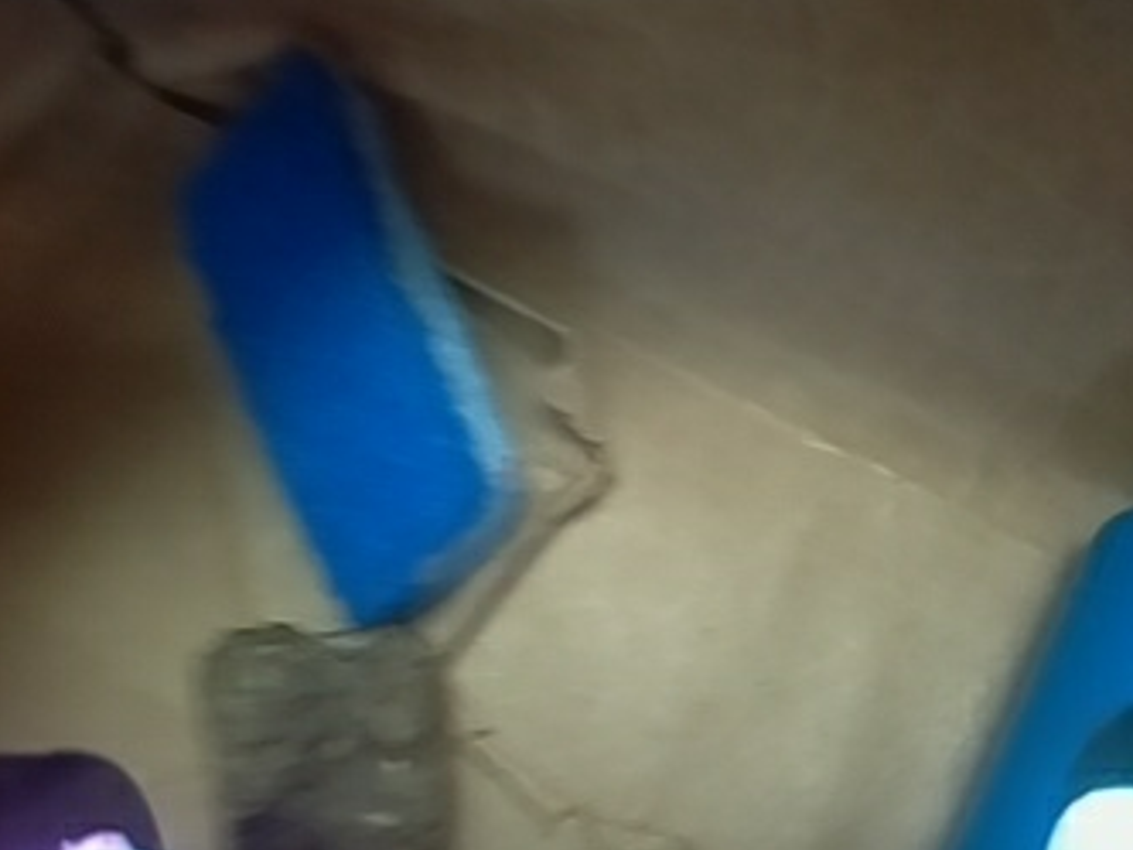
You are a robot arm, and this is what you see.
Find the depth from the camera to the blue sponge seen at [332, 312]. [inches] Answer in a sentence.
The distance between the lens and the blue sponge seen at [332, 312] is 6 in.
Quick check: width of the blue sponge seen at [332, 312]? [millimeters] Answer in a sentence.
A grasp on the blue sponge seen at [332, 312] requires a jaw opening of about 30 mm.
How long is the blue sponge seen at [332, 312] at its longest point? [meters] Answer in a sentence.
The length of the blue sponge seen at [332, 312] is about 0.07 m.
